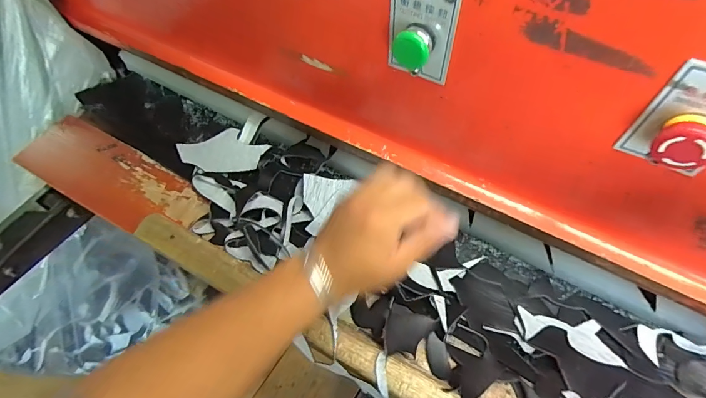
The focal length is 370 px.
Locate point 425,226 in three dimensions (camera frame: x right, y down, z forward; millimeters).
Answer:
(59, 22, 295)

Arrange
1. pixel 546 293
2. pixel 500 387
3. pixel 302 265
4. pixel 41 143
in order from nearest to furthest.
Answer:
pixel 302 265 → pixel 500 387 → pixel 546 293 → pixel 41 143

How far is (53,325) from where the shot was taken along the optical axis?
35.16 inches

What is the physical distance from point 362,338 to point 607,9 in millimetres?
365

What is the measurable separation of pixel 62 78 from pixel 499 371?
78.9 cm

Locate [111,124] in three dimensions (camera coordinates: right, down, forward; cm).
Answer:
(-40.0, -12.4, 62.4)

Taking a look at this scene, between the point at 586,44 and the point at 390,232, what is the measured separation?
194 mm

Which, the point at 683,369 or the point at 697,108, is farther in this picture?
the point at 683,369

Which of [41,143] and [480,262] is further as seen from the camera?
[41,143]

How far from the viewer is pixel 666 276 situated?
372 mm

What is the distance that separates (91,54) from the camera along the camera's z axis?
0.646m

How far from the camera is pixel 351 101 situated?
0.637 meters

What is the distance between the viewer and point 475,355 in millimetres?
428

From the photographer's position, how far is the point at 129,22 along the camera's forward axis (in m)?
0.620

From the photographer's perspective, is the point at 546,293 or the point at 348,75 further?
the point at 348,75

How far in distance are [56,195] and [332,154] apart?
0.431 meters

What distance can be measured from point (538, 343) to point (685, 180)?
231mm

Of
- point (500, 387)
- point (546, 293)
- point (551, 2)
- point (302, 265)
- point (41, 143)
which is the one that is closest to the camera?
point (551, 2)

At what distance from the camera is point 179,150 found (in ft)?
1.936

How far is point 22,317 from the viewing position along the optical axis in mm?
820

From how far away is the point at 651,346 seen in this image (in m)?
0.424

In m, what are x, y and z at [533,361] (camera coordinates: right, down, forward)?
(0.207, 0.185, 0.419)

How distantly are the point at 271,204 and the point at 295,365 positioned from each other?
35.87 inches
